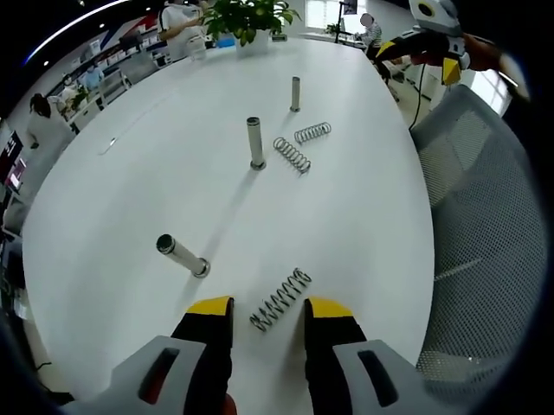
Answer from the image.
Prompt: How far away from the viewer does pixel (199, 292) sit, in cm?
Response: About 13.0cm from the camera.

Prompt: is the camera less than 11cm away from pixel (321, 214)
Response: nope

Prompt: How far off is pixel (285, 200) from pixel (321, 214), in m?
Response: I'd say 0.036m.

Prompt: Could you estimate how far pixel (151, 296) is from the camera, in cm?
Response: Close to 12.6cm.

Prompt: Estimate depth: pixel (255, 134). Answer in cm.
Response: About 15.4cm from the camera.

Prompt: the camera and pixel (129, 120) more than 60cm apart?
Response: nope

